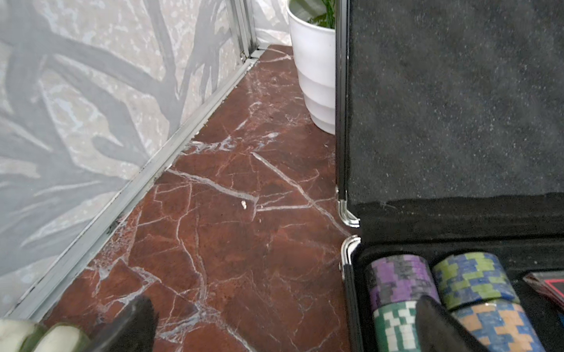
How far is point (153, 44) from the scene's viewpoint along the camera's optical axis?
1.076 ft

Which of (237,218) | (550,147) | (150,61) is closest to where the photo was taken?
(550,147)

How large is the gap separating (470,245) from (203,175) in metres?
0.231

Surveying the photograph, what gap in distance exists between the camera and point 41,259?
0.902 ft

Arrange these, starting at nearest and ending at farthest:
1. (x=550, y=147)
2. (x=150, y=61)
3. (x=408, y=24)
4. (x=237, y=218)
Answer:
(x=408, y=24) < (x=550, y=147) < (x=237, y=218) < (x=150, y=61)

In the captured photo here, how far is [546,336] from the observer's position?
15.4 centimetres

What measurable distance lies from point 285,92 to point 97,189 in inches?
9.58

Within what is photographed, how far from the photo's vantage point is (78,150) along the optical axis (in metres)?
0.281

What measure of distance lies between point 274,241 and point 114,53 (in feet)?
0.834

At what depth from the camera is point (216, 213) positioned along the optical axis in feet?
0.799

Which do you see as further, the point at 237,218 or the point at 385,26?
the point at 237,218

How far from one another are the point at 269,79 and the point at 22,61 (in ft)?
0.806

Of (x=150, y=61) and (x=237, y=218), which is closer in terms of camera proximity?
(x=237, y=218)

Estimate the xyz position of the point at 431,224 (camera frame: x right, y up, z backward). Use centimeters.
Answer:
(9.8, -2.9, -16.8)

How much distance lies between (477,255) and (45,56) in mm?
360

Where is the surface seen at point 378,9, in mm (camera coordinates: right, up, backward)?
(53, 86, -137)

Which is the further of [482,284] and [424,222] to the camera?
[424,222]

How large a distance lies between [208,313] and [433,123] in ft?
0.636

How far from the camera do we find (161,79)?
13.88 inches

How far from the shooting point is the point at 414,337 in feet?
0.429

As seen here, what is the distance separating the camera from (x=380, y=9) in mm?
138

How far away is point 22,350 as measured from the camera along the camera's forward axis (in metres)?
0.172

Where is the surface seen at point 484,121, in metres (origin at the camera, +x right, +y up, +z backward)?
(0.129, 0.032, -0.158)
